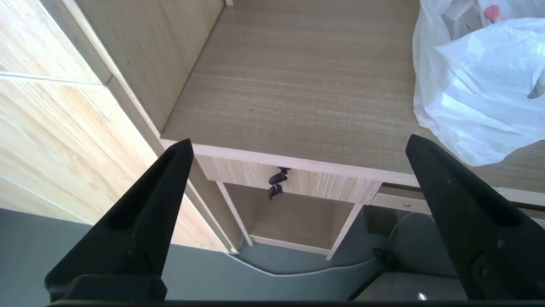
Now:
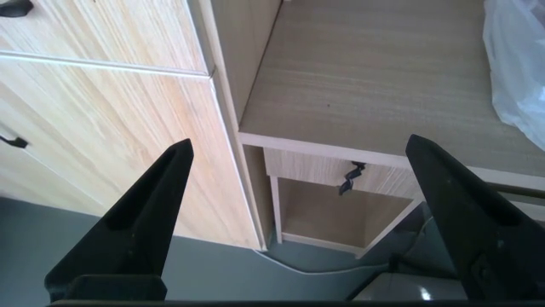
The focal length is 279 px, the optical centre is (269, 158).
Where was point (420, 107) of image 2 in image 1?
[343, 110]
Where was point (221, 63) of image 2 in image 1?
[117, 72]
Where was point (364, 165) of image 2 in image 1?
[287, 169]
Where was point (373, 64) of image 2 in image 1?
[303, 68]
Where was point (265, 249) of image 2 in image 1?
[235, 251]
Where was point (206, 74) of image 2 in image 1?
[100, 84]
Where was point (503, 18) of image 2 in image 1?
[422, 22]
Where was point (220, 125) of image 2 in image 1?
[135, 132]
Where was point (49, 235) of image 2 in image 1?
[24, 240]
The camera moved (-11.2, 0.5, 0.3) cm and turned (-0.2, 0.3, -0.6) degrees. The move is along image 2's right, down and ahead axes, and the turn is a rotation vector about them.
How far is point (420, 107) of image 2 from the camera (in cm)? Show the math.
Same point in image 1: (343, 110)
Lens distortion: small
With the camera's turn undone = (343, 110) rotated by (0.2, -0.3, 0.6) degrees = (342, 110)
Parallax in x = 342 - 420 = -78 px
Pixels from centre = 342 - 269 = 73 px
Depth = (focal length · move right - pixels from centre · move ahead) / parallax = (279 · (-11.2) - 73 · 0.3) / (-78) = (-3124.8 - 21.9) / (-78) = -3146.7 / (-78) = 40.3 cm
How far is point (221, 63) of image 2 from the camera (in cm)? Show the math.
Same point in image 1: (117, 72)
Lens distortion: small
With the camera's turn undone = (117, 72) rotated by (0.2, -0.3, 0.6) degrees = (116, 69)
Parallax in x = 116 - 221 = -105 px
Pixels from centre = 116 - 269 = -153 px
Depth = (focal length · move right - pixels from centre · move ahead) / parallax = (279 · (-11.2) - (-153) · 0.3) / (-105) = (-3124.8 - (-45.9)) / (-105) = -3078.9 / (-105) = 29.3 cm
